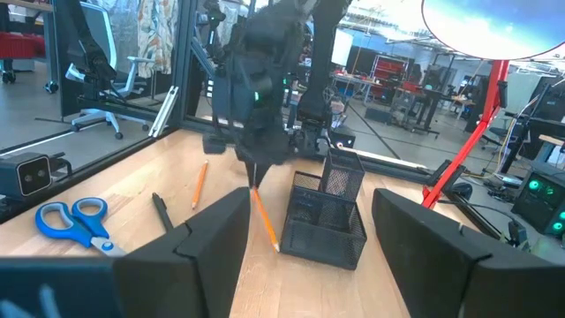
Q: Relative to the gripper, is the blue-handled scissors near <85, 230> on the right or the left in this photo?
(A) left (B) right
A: A
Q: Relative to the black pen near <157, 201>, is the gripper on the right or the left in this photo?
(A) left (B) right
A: B
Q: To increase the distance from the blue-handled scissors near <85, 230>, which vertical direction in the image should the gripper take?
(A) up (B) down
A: A
